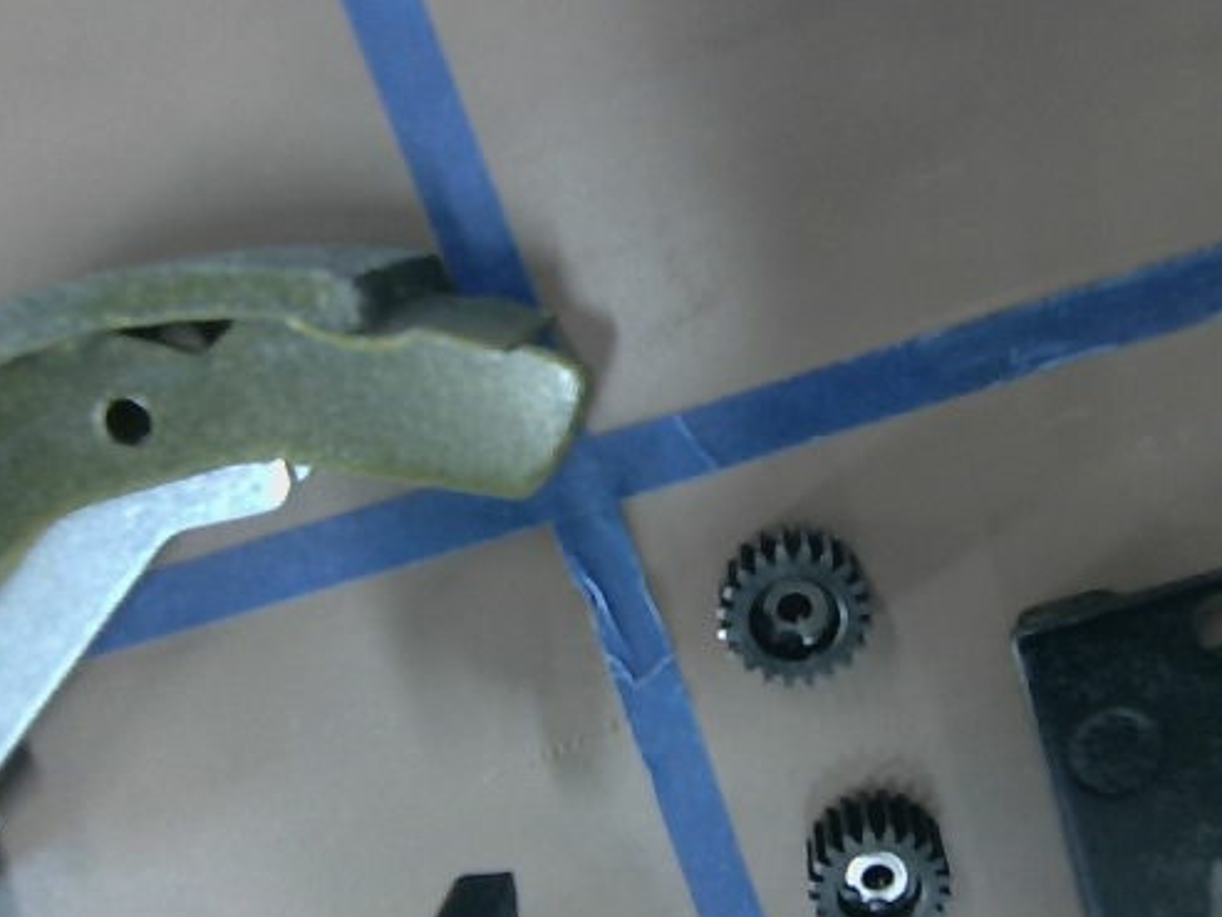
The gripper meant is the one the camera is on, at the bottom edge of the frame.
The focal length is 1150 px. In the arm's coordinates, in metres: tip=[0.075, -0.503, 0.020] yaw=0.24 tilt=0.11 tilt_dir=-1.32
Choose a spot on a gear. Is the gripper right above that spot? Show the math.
Gear: at (873, 866)
Where the gripper would land: (849, 835)
Error right in the image ≈ 0.004 m
Error up in the image ≈ -0.006 m
Image right, in the arm's axes = (cos(yaw), sin(yaw)) = (cos(0.24), sin(0.24)) = (0.971, 0.238)
Image up, in the arm's axes = (-sin(yaw), cos(yaw)) = (-0.238, 0.971)
Move = error right · image right + error up · image up = 0.004 · (0.971, 0.238) + (-0.006) · (-0.238, 0.971) = (0.005, -0.005) m
Goal = tip + move = (0.075, -0.503) + (0.005, -0.005) = (0.080, -0.508) m
Length of the move = √(0.005² + (-0.005)²) = 0.007 m
Lined up (within 0.02 m)? 0.007 < 0.02, so yes
